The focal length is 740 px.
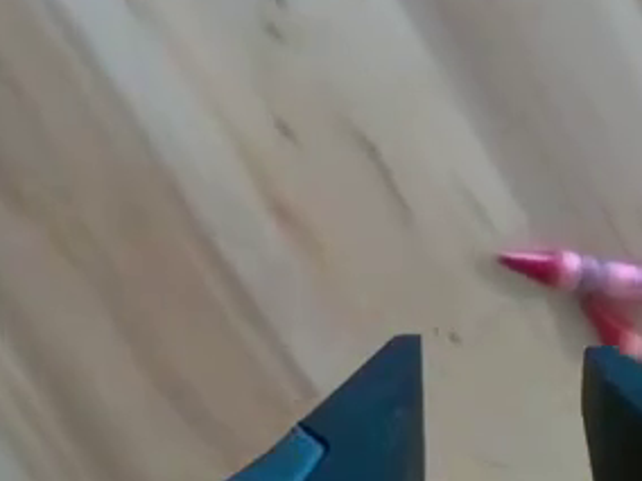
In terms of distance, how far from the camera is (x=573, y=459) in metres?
0.16

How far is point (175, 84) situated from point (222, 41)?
13mm

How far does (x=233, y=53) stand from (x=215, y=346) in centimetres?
6.1

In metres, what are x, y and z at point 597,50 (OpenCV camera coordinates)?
(0.058, -0.040, 0.147)

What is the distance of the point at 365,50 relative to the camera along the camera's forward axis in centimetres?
15.0

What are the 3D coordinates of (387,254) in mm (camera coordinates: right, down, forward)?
(15, 3, 157)

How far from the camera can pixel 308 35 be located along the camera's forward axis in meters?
0.15

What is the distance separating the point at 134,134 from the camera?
0.508 ft

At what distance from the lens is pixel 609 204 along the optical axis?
0.15m

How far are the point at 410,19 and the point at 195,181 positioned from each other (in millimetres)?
55

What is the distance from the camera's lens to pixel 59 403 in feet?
0.54

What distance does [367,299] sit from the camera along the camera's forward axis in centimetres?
15.9

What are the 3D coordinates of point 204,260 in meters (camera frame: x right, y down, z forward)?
(-0.023, 0.004, 0.159)

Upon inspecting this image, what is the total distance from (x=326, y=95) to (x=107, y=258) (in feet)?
0.18

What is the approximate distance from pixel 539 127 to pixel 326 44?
4.7 centimetres

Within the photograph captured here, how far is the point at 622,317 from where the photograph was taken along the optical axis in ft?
0.51

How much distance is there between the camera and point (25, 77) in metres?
0.15

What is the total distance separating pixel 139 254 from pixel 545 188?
0.09m
